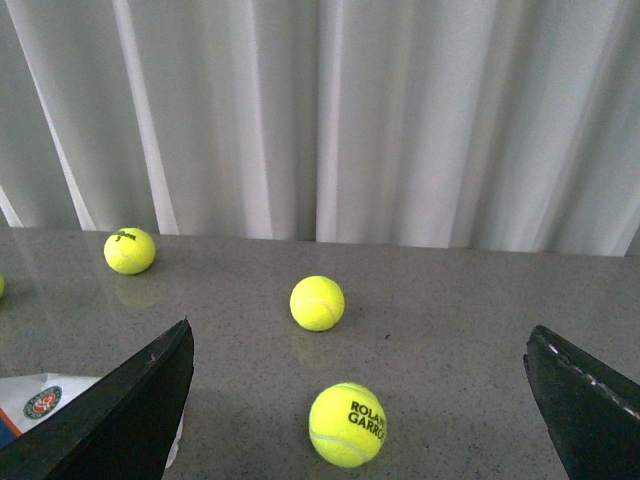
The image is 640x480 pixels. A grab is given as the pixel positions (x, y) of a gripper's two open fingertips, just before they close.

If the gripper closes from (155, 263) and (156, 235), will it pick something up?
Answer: No

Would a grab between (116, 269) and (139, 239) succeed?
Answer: Yes

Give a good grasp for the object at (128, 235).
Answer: [[98, 257], [160, 245]]

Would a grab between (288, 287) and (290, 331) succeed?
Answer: No

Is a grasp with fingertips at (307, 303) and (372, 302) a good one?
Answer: No

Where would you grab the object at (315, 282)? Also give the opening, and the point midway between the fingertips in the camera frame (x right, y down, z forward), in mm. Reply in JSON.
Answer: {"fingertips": [[284, 310], [349, 303]], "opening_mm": 82, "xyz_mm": [-4, 77, 492]}

